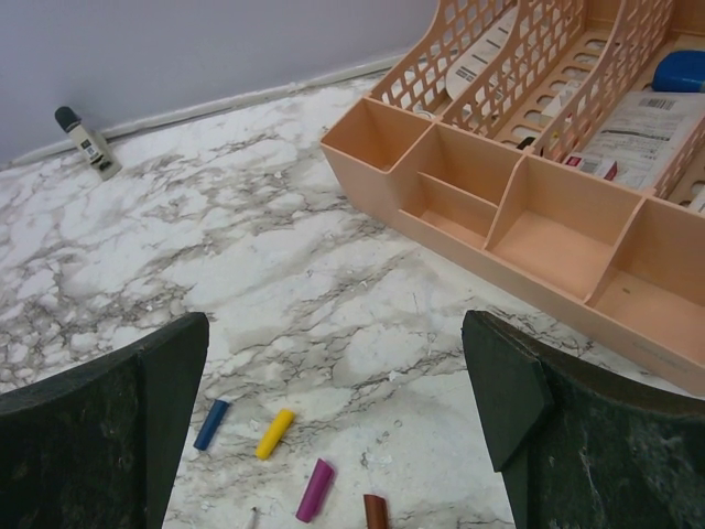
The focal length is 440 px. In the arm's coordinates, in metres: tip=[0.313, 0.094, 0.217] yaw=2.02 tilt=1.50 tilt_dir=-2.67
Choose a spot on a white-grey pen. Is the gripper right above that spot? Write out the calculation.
White-grey pen: pixel (253, 513)
Going straight down, the gripper lands at: (431, 447)
Error right in the picture ≈ -0.138 m
Error up in the picture ≈ -0.035 m
Picture right, in the arm's axes = (cos(yaw), sin(yaw)) = (cos(2.02), sin(2.02)) = (-0.434, 0.901)
Picture up, in the arm's axes = (-sin(yaw), cos(yaw)) = (-0.901, -0.434)
Move = error right * picture right + error up * picture up = -0.138 * (-0.434, 0.901) + (-0.035) * (-0.901, -0.434) = (0.091, -0.109) m
New position = tip + move = (0.313, 0.094) + (0.091, -0.109) = (0.404, -0.015) m
Distance to move = sqrt(0.091^2 + (-0.109)^2) = 0.142 m
Lined up (within 0.02 m)? 0.142 >= 0.02, so no
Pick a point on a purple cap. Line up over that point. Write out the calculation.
Purple cap: pixel (322, 478)
Going straight down, the gripper lands at: (431, 447)
Error right in the picture ≈ -0.080 m
Error up in the picture ≈ -0.017 m
Picture right, in the arm's axes = (cos(yaw), sin(yaw)) = (cos(2.02), sin(2.02)) = (-0.434, 0.901)
Picture up, in the arm's axes = (-sin(yaw), cos(yaw)) = (-0.901, -0.434)
Move = error right * picture right + error up * picture up = -0.080 * (-0.434, 0.901) + (-0.017) * (-0.901, -0.434) = (0.050, -0.065) m
New position = tip + move = (0.313, 0.094) + (0.050, -0.065) = (0.363, 0.029) m
Distance to move = sqrt(0.050^2 + (-0.065)^2) = 0.082 m
Lined up already (within 0.02 m)? 0.082 >= 0.02, so no
